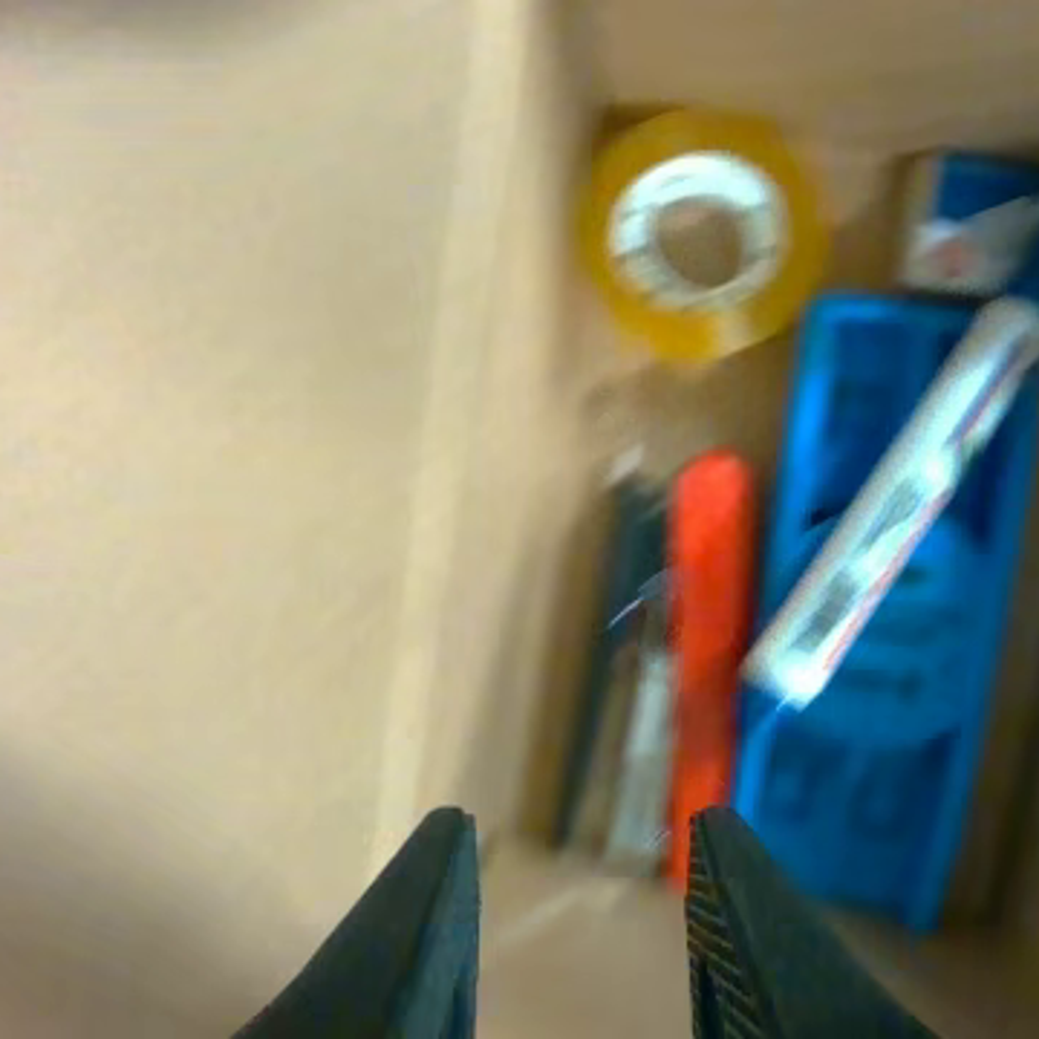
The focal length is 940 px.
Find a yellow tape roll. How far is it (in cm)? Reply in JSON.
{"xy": [702, 243], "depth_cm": 22.4}
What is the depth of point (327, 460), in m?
0.14
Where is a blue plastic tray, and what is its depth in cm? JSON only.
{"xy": [858, 766], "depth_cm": 21.6}
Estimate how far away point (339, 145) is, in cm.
13.9
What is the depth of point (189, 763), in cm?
15.2
